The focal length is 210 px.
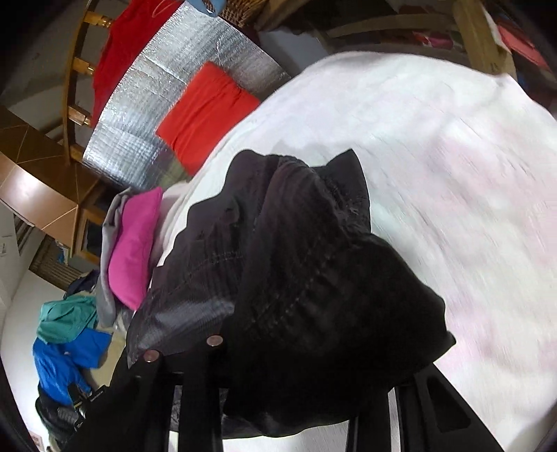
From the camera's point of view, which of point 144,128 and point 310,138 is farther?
point 144,128

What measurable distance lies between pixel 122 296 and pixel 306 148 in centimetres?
67.2

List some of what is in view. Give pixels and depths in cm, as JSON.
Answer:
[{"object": "white bedcover", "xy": [434, 167], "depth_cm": 13.5}]

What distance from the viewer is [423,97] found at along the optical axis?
6.53 inches

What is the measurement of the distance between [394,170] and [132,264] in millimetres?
662

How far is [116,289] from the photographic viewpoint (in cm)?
54.2

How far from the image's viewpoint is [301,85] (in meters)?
0.420

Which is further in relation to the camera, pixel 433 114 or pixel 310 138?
pixel 310 138

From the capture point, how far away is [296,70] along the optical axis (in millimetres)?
758

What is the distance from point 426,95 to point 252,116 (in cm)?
49.4

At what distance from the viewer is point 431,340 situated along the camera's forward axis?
0.061 m

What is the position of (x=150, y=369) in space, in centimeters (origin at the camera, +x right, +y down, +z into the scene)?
(-5.1, 4.9, 6.1)

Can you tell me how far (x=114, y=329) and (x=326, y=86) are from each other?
3.725 ft

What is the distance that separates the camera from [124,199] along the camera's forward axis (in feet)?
2.047

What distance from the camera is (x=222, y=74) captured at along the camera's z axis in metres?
0.649

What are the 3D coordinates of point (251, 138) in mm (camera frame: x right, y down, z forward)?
(-68, -240, 444)

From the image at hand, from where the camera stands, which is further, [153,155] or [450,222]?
[153,155]

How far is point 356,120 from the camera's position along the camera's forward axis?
0.226 m
